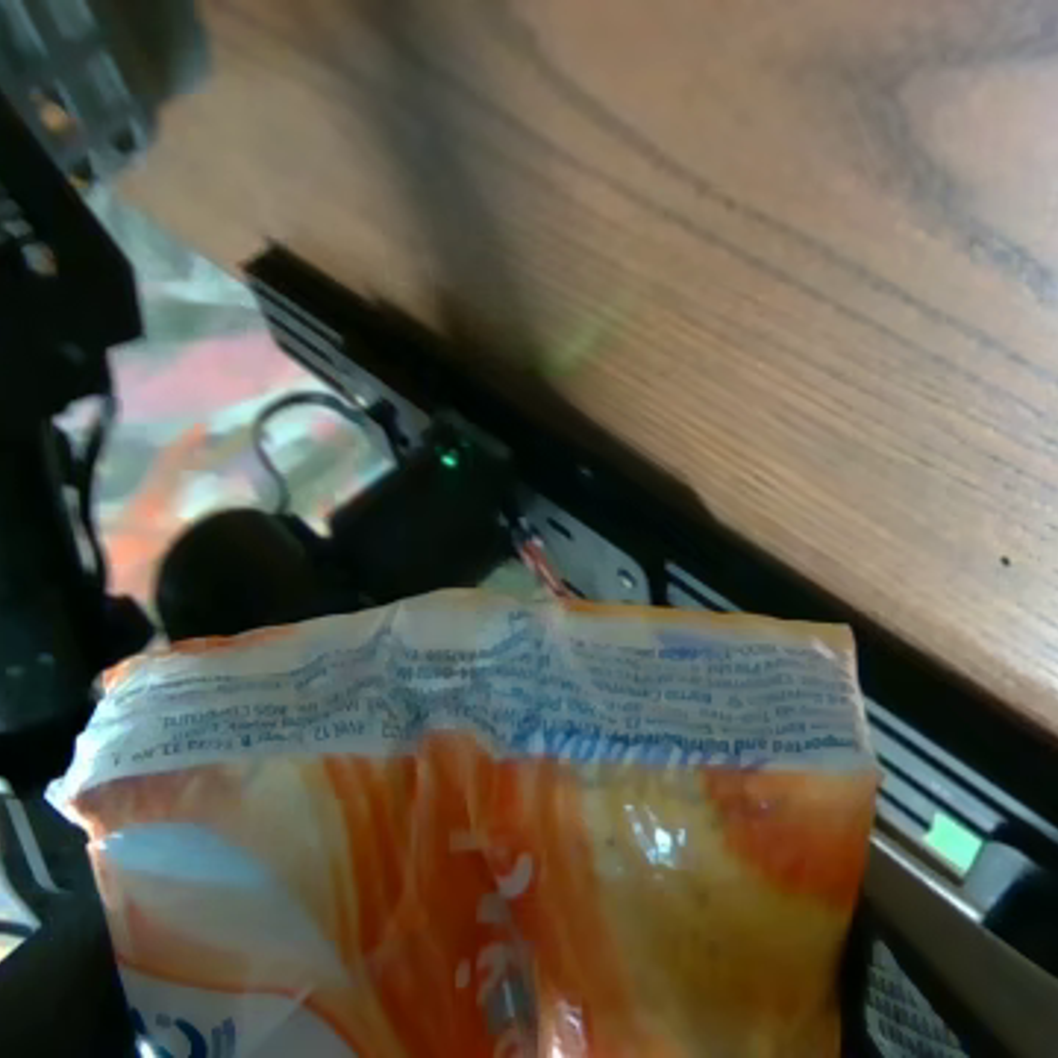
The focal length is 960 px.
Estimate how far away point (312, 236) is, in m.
0.449
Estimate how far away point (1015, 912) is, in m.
0.268
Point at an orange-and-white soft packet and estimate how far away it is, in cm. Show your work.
Pixel: (471, 812)
Edge pixels: (83, 824), (868, 824)
Apparent size = 868 - 83 = 785 px
True size: about 5.6 cm
Depth = focal length * true size / apparent size = 960 * 5.6 / 785 = 6.8 cm
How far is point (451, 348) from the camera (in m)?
0.406
